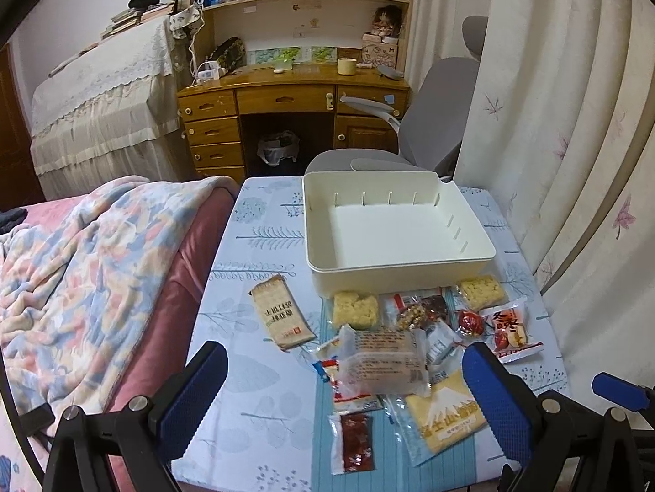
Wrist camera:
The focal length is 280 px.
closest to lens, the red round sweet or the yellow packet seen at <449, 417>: the yellow packet
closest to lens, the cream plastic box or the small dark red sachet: the small dark red sachet
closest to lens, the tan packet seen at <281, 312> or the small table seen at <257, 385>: the small table
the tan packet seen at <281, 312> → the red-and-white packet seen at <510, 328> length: 0.355 meters
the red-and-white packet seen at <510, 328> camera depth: 0.368 meters
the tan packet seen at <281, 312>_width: 0.059 meters
